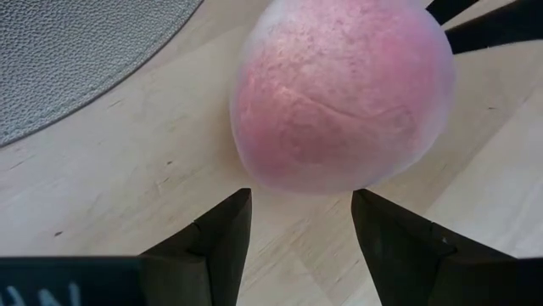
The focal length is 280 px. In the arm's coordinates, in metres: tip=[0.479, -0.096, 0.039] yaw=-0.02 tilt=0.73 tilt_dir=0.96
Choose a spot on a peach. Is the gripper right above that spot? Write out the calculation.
Peach: at (344, 94)
Going straight down, the gripper lands at: (268, 205)
Gap right in the image ~ -0.005 m (measured in the arm's xy plane; from this camera angle, the point appears right of the landing spot)
Gap up in the image ~ 0.030 m
Image right, in the arm's axes = (cos(yaw), sin(yaw)) = (cos(-0.02), sin(-0.02)) = (1.000, -0.020)
Image up, in the arm's axes = (-sin(yaw), cos(yaw)) = (0.020, 1.000)
Move = gap right * image right + gap up * image up = -0.005 * (1.000, -0.020) + 0.030 * (0.020, 1.000) = (-0.004, 0.030) m
New position = tip + move = (0.479, -0.096) + (-0.004, 0.030) = (0.475, -0.066) m
Distance to move = sqrt((-0.004)**2 + 0.030**2) = 0.030 m
Lined up (within 0.02 m)? 0.030 >= 0.02, so no
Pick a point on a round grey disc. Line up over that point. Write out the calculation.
Round grey disc: at (76, 42)
Going straight down, the gripper lands at: (268, 205)
Gap right in the image ~ -0.088 m
Gap up in the image ~ 0.064 m
Image right, in the arm's axes = (cos(yaw), sin(yaw)) = (cos(-0.02), sin(-0.02)) = (1.000, -0.020)
Image up, in the arm's axes = (-sin(yaw), cos(yaw)) = (0.020, 1.000)
Move = gap right * image right + gap up * image up = -0.088 * (1.000, -0.020) + 0.064 * (0.020, 1.000) = (-0.087, 0.066) m
New position = tip + move = (0.479, -0.096) + (-0.087, 0.066) = (0.392, -0.030) m
Distance to move = sqrt((-0.087)**2 + 0.066**2) = 0.109 m
Lined up already (within 0.02 m)? 0.109 >= 0.02, so no
